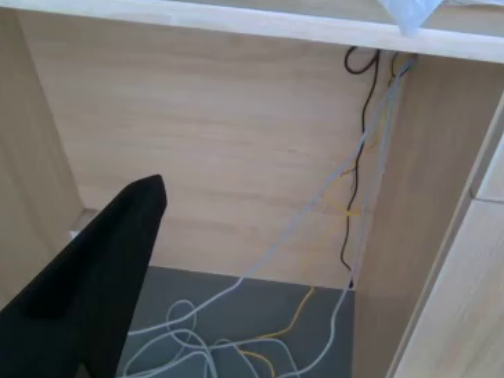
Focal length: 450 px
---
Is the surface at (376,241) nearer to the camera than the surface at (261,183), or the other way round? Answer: surface at (376,241)
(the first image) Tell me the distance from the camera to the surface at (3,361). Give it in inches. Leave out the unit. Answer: 3.0
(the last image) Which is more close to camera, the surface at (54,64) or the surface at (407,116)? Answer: surface at (407,116)
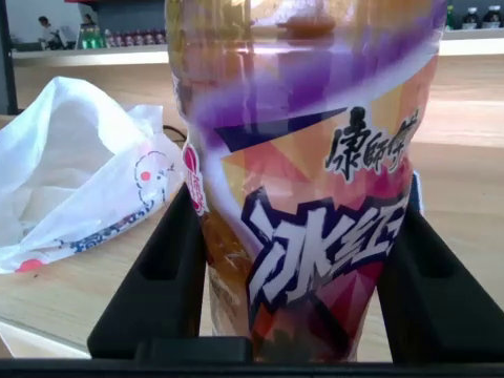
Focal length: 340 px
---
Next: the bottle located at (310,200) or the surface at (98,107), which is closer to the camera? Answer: bottle located at (310,200)
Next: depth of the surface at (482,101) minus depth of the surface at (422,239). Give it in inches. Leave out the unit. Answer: 17.3
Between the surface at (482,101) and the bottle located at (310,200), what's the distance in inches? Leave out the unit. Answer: 23.5
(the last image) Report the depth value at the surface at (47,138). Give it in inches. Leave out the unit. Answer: 20.8
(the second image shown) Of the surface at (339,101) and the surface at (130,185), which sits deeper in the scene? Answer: surface at (130,185)
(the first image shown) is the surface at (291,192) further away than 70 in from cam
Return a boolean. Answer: false
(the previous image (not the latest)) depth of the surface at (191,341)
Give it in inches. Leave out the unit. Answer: 47.5
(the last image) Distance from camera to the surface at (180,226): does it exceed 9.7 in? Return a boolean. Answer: false
